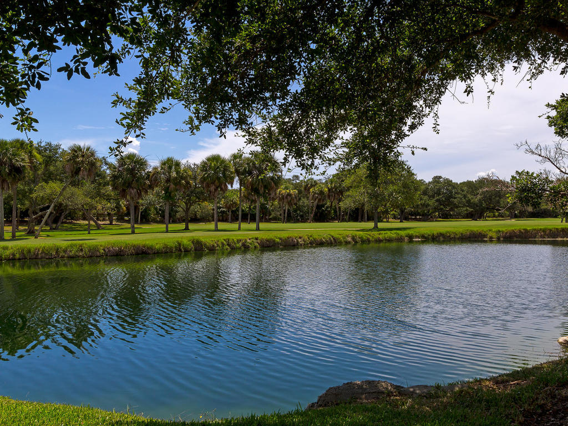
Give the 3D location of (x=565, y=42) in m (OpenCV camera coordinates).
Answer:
(6.18, -3.73, 7.77)

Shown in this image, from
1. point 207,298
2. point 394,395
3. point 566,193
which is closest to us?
point 394,395

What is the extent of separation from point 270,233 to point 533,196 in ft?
119

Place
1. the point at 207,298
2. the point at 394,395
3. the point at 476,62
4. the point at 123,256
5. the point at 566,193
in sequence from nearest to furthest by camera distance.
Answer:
1. the point at 394,395
2. the point at 566,193
3. the point at 476,62
4. the point at 207,298
5. the point at 123,256

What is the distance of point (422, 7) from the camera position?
7.05 metres

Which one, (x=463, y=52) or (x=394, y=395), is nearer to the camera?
(x=394, y=395)

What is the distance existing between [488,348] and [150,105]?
10068mm

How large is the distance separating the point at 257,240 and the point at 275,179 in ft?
91.6

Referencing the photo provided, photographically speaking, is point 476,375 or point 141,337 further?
point 141,337

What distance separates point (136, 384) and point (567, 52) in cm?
1208

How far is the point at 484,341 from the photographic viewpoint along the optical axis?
9922 mm

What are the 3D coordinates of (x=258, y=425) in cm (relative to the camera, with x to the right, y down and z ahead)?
(-33, 269, 448)

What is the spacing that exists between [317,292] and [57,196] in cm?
4353

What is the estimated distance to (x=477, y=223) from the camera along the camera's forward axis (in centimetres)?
6275

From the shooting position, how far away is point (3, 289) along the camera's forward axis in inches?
686

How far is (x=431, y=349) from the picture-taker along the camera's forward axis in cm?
938

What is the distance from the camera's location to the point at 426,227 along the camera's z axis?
176 ft

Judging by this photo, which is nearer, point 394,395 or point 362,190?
point 394,395

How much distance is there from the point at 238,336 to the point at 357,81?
25.7ft

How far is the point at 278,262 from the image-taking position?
26.7 m

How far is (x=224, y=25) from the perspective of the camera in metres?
5.39

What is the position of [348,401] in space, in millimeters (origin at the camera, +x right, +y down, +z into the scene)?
(1033, 3019, 5652)

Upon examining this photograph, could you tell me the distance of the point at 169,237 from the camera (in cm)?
3775
